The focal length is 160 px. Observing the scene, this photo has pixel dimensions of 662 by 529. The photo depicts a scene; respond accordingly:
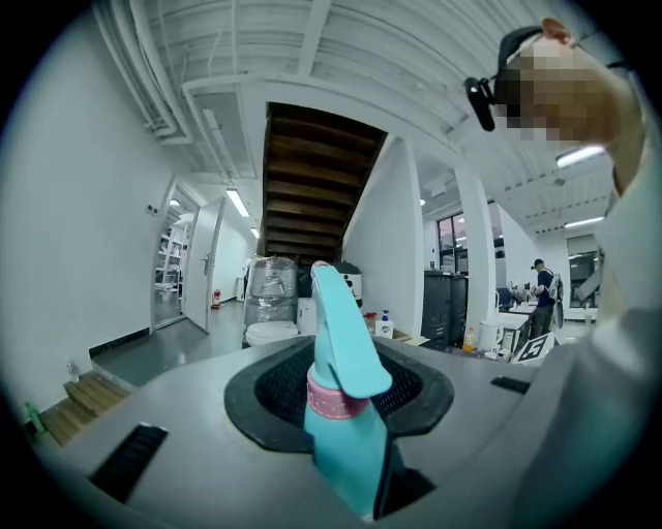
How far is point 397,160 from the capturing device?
1408 mm

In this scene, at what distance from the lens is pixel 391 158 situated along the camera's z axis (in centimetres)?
150.6

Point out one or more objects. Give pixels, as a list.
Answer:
- teal spray bottle (345, 434)

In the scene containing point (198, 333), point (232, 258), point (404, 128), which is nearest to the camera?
point (404, 128)

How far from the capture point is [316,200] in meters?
2.066

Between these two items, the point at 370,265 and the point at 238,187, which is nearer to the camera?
the point at 370,265

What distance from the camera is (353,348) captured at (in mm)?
59

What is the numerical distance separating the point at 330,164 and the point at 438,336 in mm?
2238

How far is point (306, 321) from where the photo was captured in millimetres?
1283

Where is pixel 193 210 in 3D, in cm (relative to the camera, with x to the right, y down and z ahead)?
(-261.8, -99.0, 225.1)

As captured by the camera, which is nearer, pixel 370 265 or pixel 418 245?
pixel 418 245

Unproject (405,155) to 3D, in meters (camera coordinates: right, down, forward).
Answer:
(0.708, -1.064, 1.279)

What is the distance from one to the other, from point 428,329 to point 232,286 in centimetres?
485.0

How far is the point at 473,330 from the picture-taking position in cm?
79.8

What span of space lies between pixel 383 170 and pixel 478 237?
1.309 metres

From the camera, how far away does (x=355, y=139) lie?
1434mm

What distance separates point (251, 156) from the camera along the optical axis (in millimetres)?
1650

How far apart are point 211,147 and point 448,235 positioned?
8.031 m
